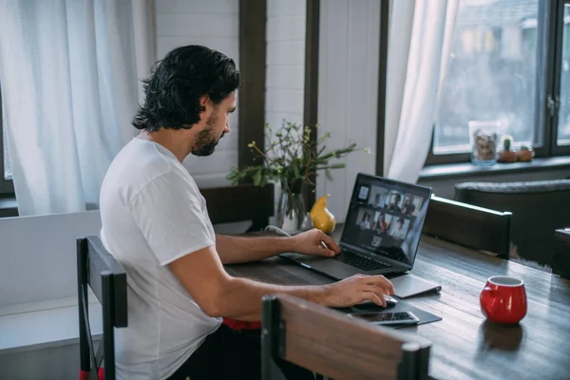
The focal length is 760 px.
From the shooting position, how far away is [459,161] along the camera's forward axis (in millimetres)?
3963

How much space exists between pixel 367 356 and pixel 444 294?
2.63 feet

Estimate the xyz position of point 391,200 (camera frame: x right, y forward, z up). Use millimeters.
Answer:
(319, 2281, -33)

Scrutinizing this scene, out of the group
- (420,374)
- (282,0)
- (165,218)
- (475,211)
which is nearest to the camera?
(420,374)

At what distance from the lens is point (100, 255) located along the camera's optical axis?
1.74 meters

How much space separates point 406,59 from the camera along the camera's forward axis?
128 inches

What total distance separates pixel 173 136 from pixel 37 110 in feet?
2.91

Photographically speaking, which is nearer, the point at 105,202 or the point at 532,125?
the point at 105,202

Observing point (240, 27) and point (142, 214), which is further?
point (240, 27)

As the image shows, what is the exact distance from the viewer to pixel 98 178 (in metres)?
2.72

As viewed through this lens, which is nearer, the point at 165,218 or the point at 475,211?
the point at 165,218

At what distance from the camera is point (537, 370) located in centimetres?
149

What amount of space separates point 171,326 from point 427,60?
1.95 m

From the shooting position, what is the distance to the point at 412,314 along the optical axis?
5.85 feet

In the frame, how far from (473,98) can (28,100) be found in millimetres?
2363

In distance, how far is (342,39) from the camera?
2.93m

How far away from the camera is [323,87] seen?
2.92m

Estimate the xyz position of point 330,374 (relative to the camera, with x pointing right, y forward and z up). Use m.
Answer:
(0.08, 1.33, -0.32)

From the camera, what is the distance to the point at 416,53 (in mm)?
3305

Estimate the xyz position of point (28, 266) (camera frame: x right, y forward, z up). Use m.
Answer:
(-0.88, 2.62, -0.26)

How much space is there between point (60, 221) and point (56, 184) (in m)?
0.13

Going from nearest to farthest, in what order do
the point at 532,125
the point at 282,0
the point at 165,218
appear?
1. the point at 165,218
2. the point at 282,0
3. the point at 532,125

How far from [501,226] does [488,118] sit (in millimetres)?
1840
